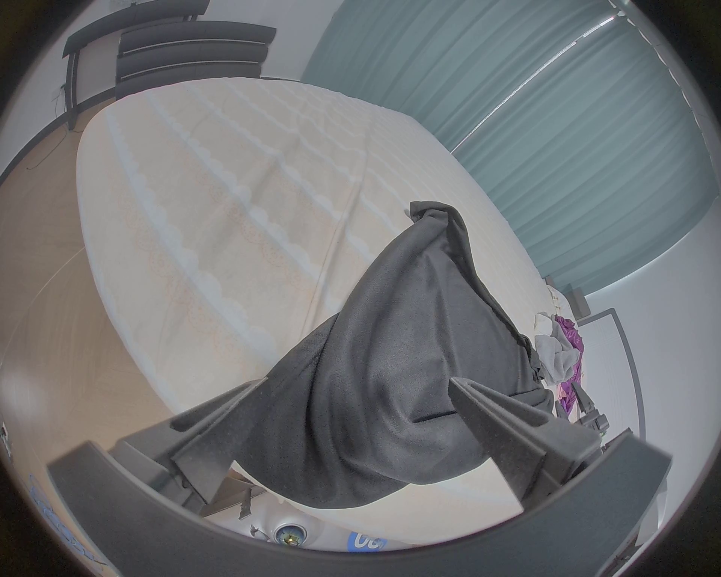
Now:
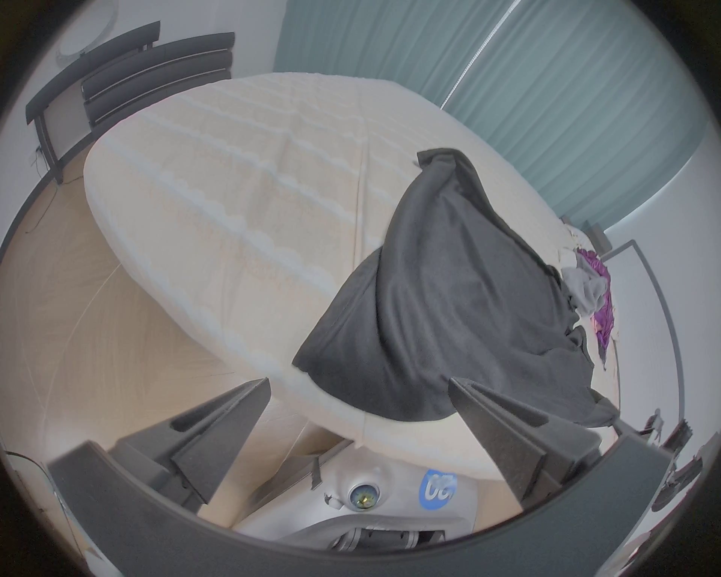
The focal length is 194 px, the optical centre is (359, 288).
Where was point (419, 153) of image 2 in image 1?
[413, 204]
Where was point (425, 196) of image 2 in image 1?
[404, 259]
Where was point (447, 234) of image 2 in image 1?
[419, 303]
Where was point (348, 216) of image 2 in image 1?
[313, 270]
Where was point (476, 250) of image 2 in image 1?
[447, 323]
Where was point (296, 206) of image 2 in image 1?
[258, 249]
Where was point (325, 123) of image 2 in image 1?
[323, 151]
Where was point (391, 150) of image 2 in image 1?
[385, 195]
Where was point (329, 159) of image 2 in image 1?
[312, 196]
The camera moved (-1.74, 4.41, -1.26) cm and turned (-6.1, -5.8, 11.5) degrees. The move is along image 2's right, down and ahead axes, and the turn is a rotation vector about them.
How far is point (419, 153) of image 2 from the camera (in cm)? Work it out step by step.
In image 1: (413, 204)
Lens distortion: too large to triangulate
Depth ≈ 27.3 cm
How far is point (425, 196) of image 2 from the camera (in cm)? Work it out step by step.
In image 1: (404, 259)
Lens distortion: too large to triangulate
Depth ≈ 21.1 cm
